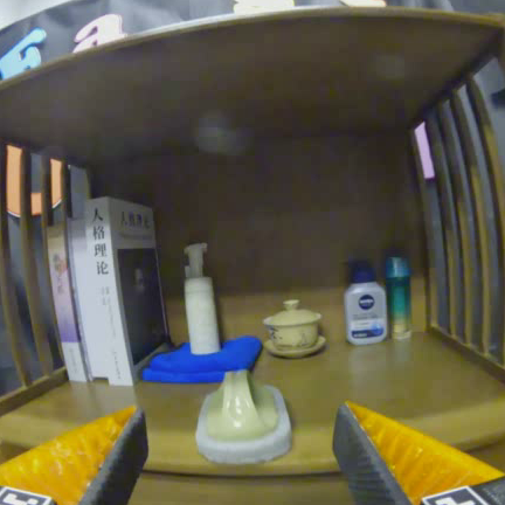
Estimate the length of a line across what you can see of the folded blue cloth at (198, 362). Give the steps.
True size ≈ 15.4 cm
Edge pixels: (143, 370), (258, 355)
Size in pixels = sqrt((258 - 143)^2 + (370 - 355)^2) = 116 px
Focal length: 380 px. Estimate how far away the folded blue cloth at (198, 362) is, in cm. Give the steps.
Distance from the camera = focal length * true size / size in pixels = 380 * 15.4 / 116 = 50.4 cm
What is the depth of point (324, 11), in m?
0.227
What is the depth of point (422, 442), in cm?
10.2
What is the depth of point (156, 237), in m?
0.593
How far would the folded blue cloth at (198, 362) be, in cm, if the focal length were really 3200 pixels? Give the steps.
Distance from the camera = focal length * true size / size in pixels = 3200 * 15.4 / 116 = 424.8 cm
